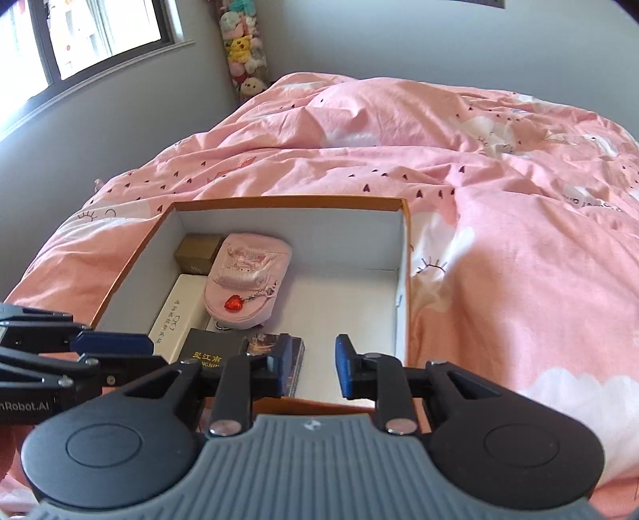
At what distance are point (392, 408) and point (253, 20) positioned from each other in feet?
7.341

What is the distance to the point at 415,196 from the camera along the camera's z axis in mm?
401

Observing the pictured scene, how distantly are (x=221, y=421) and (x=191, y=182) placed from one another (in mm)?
609

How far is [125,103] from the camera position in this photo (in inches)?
45.20

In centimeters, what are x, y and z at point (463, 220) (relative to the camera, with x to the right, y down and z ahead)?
(19.4, -6.4, 35.5)

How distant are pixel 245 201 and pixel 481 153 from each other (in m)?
0.467

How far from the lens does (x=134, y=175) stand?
22.33 inches

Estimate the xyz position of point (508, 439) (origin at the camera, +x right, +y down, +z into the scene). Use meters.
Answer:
(0.040, 0.035, 0.045)

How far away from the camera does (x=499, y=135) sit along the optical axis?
0.548m

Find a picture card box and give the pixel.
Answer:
(297,353)

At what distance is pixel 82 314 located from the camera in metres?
0.294

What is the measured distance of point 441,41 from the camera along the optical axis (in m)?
1.283

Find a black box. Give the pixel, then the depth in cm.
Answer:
[208, 353], 29.6 cm

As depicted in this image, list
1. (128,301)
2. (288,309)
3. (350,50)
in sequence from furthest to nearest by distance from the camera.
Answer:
1. (350,50)
2. (288,309)
3. (128,301)

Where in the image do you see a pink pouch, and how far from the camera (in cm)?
(248,275), 33.0 cm

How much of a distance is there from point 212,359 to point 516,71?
80.84 inches

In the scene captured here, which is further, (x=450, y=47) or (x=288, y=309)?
(x=450, y=47)

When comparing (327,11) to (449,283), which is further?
(327,11)

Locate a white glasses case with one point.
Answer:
(179, 312)

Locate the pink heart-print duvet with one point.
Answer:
(499, 199)

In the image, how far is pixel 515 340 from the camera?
203 mm

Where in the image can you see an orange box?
[407,260]

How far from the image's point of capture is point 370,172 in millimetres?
461
